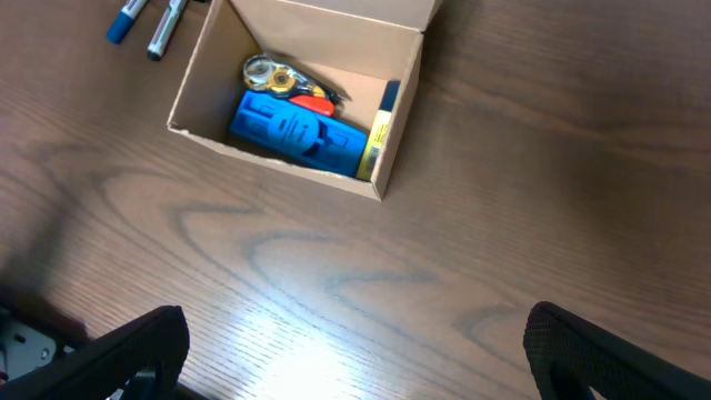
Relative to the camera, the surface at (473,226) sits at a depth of three hundred sixty-four millimetres.
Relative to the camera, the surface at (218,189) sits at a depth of four hundred four millimetres.
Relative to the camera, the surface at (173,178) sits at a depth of four hundred thirteen millimetres.
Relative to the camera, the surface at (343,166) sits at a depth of three hundred seventy-eight millimetres.
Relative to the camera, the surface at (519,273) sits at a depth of three hundred fifty-two millimetres.
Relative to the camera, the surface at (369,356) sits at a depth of three hundred fifty-nine millimetres.
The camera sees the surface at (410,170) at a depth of three hundred eighty millimetres.
